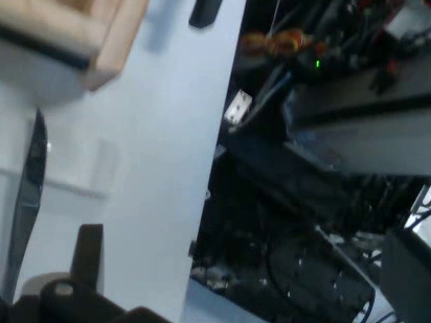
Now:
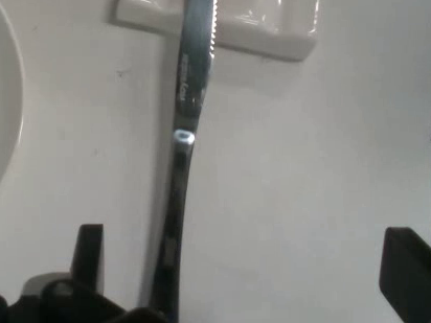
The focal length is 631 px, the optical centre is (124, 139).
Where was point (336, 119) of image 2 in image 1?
[124, 240]
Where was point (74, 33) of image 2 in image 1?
out of view
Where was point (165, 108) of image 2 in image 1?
[6, 230]
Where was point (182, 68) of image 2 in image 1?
[18, 210]
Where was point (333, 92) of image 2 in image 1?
[124, 220]
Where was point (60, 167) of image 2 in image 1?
out of view
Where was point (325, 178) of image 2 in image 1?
[112, 281]
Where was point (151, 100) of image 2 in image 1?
out of view
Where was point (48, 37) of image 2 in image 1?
out of view
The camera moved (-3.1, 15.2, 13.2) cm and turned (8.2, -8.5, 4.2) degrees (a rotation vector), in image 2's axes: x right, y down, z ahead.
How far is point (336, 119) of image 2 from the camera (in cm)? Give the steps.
Match in image 1: (124, 240)
Lens distortion: small
Corrected for the turn = (124, 240) rotated by (-8.2, 8.5, -4.2) degrees = (231, 334)
Shift in y = 334 - 119 = 215 px
Pixels from centre = 334 - 139 = 195 px
Depth = (focal length * move down - pixels from centre * move ahead) / shift = (631 * 15.2 - 195 * 13.2) / 215 = (9591.2 - 2574) / 215 = 7017.2 / 215 = 32.6 cm
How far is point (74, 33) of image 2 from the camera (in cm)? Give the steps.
Match in image 1: out of view, so can't triangulate
Depth ~ 32.9 cm
